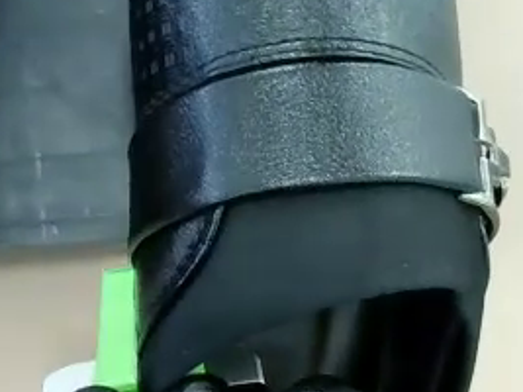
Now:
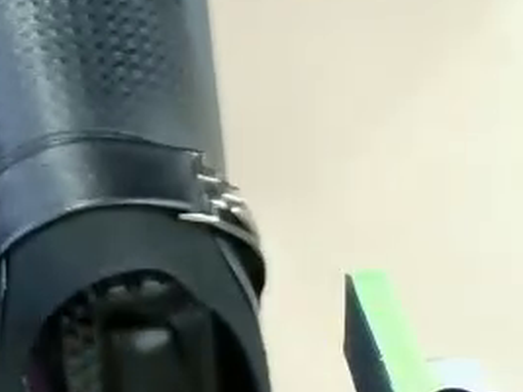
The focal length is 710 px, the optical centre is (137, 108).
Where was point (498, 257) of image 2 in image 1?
hidden
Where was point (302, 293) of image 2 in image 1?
hidden
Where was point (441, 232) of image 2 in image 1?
hidden
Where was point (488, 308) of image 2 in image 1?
hidden
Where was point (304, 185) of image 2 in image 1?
hidden
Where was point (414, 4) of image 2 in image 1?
out of view
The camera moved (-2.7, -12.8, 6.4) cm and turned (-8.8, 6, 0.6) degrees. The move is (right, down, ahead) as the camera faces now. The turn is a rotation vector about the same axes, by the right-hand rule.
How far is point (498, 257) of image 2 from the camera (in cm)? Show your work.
Match in image 1: hidden, so can't triangulate
Depth by eye ≈ 36.6 cm
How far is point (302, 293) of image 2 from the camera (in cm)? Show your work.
Match in image 1: hidden, so can't triangulate
Depth by eye ≈ 34.7 cm
